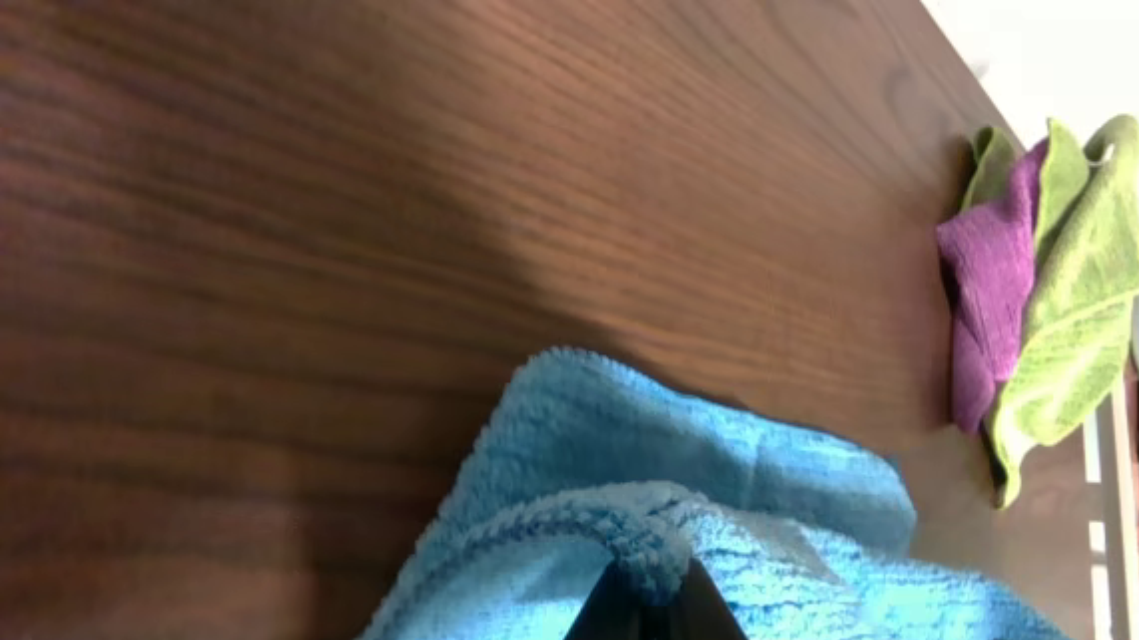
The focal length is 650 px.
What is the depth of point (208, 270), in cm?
11.8
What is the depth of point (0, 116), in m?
0.100
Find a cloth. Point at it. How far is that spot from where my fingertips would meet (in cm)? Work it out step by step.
Where the fingertips would meet: pixel (637, 589), depth ≈ 9.5 cm
Cloth: pixel (1088, 250), depth ≈ 42.8 cm
Ahead = object depth - fingertip depth = 42.8 - 9.5 = 33.3 cm
Right of the fingertips ≈ 29.7 cm
Down from the fingertips ≈ -10.7 cm
Total distance = sqrt(ahead^2 + right^2 + down^2) = sqrt(33.3^2 + 29.7^2 + (-10.7)^2) = 45.9 cm
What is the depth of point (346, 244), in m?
0.137
